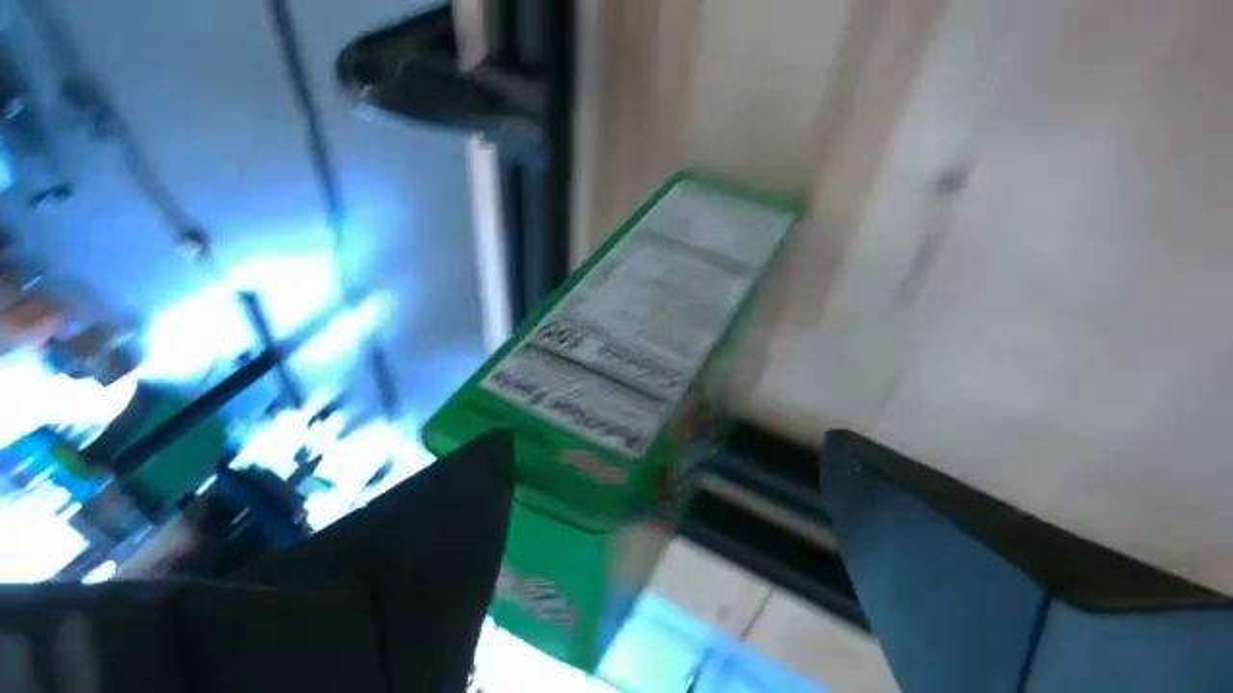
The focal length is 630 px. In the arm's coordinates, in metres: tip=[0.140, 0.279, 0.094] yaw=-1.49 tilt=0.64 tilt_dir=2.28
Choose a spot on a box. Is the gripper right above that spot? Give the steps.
Box: at (602, 384)
Going straight down, the gripper lands at: (846, 215)
Error right in the picture ~ -0.025 m
Error up in the picture ~ -0.005 m
Picture right, in the arm's axes = (cos(yaw), sin(yaw)) = (cos(-1.49), sin(-1.49)) = (0.081, -0.997)
Picture up, in the arm's axes = (-sin(yaw), cos(yaw)) = (0.997, 0.081)
Move = error right * picture right + error up * picture up = -0.025 * (0.081, -0.997) + (-0.005) * (0.997, 0.081) = (-0.007, 0.025) m
Target = tip + move = (0.140, 0.279) + (-0.007, 0.025) = (0.133, 0.304) m
Distance to move = sqrt((-0.007)**2 + 0.025**2) = 0.026 m
Lined up (within 0.02 m)? 0.026 >= 0.02, so no
